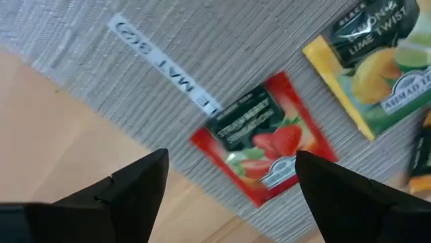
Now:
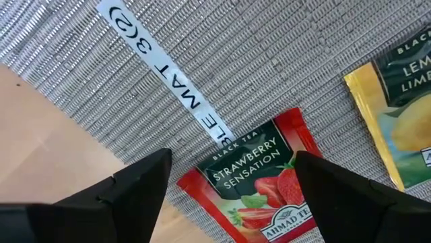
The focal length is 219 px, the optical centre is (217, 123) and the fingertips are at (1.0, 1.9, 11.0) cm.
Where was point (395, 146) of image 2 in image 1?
[357, 101]
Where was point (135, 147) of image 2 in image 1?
[148, 130]
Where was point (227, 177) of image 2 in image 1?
[229, 134]
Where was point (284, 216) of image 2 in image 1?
[280, 166]
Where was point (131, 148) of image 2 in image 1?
[145, 132]
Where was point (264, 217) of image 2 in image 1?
[263, 167]
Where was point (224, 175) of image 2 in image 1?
[227, 132]
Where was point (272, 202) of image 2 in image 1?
[269, 155]
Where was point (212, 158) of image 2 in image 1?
[215, 119]
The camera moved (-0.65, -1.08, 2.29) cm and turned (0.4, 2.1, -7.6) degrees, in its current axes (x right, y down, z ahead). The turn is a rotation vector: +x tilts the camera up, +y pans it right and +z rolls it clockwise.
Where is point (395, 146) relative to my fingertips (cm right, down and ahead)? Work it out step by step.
Same point in image 1: (357, 101)
Lens distortion: small
Without the rotation = (357, 101) rotated by (-0.4, -2.1, 7.6) degrees = (347, 121)
Parallax in x = 347 - 395 = -48 px
Pixels from centre = 347 - 217 = 130 px
Depth = (focal length * move right - pixels from centre * move ahead) / parallax = (219 * (-0.65) - 130 * 2.29) / (-48) = (-142.35 - 297.7) / (-48) = -440.05 / (-48) = 9.2 cm
Right of the camera ~ 7.6 cm
Down from the camera ~ 1.0 cm
Offset = (right, down, depth) - fingertips = (7.6, 1.0, 9.2) - (1.0, 1.9, 11.0) = (6.6, -0.9, -1.8) cm
Between the fingers? no
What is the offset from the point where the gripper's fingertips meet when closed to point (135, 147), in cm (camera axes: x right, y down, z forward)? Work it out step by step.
Same point in image 1: (148, 130)
Lens distortion: small
Without the rotation = (148, 130) rotated by (-0.4, -2.1, 7.6) degrees = (139, 122)
Parallax in y = 122 - 147 = -25 px
Pixels from centre = 122 - 123 = -1 px
Depth = (focal length * move down - pixels from centre * move ahead) / parallax = (219 * (-1.08) - (-1) * 2.29) / (-25) = (-236.52 - (-2.29)) / (-25) = -234.23 / (-25) = 9.4 cm
Right of the camera = (x - centre x) * depth / focal length = (135 - 217) * 9.4 / 219 = -3.5 cm
Down from the camera = (y - centre y) * depth / focal length = (147 - 123) * 9.4 / 219 = 1.0 cm
Offset = (right, down, depth) - fingertips = (-3.5, 1.0, 9.4) - (1.0, 1.9, 11.0) = (-4.5, -0.9, -1.6) cm
Between the fingers? maybe
